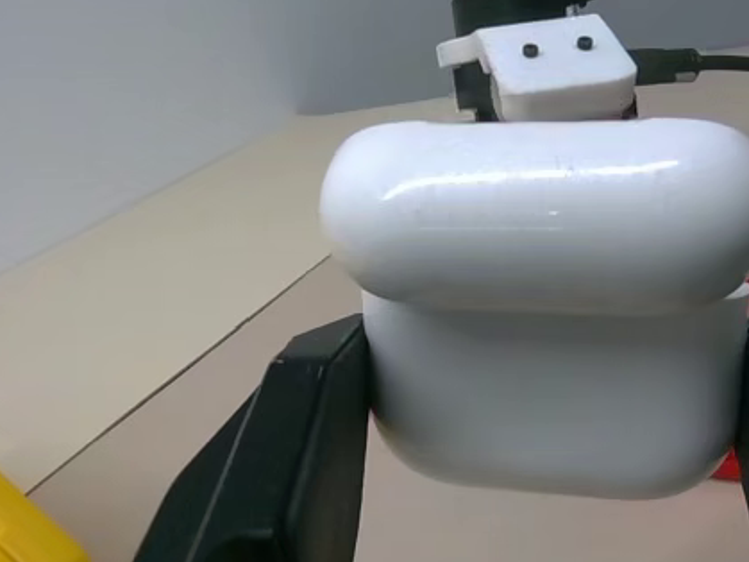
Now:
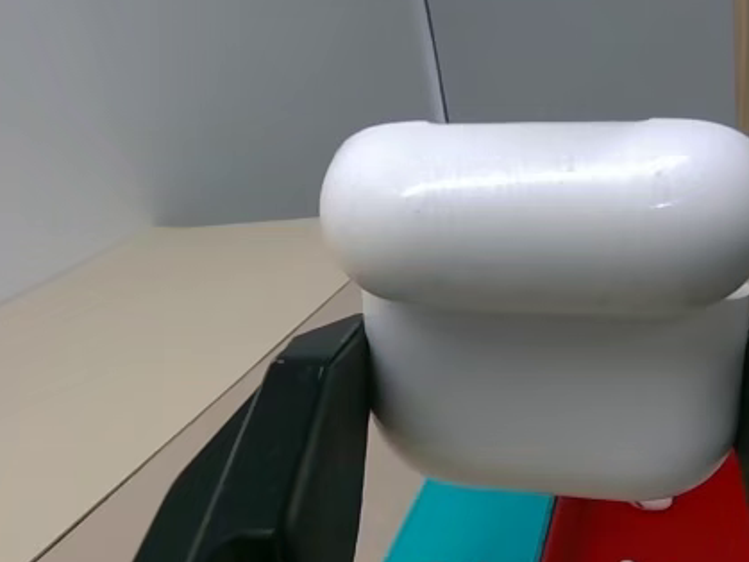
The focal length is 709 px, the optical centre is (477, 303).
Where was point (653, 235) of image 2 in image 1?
moved
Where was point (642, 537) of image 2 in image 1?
hidden
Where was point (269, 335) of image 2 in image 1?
hidden
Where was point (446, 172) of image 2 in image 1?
moved
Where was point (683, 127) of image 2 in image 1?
on the gripper
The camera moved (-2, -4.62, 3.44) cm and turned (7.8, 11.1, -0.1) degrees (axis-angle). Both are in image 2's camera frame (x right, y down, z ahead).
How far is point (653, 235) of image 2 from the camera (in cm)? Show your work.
Same point in image 1: it moved, so can't triangulate
Depth by eye ≈ 7.1 cm
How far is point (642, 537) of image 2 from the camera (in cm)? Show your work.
Same point in image 1: hidden, so can't triangulate
Depth by eye ≈ 26.8 cm
